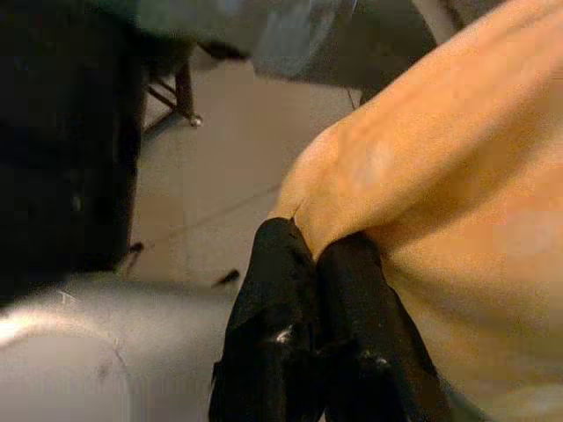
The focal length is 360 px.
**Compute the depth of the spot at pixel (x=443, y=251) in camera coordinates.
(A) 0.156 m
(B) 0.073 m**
(B)

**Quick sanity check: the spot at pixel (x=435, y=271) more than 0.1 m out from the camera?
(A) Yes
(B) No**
(B)

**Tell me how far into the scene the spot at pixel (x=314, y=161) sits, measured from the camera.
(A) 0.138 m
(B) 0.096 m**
(B)

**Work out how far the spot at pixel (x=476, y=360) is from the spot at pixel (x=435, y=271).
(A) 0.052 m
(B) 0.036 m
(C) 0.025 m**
(C)

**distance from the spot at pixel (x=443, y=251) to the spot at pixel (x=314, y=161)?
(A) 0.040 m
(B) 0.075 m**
(A)

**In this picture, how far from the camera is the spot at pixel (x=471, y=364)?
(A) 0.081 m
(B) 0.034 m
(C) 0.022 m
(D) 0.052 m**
(A)

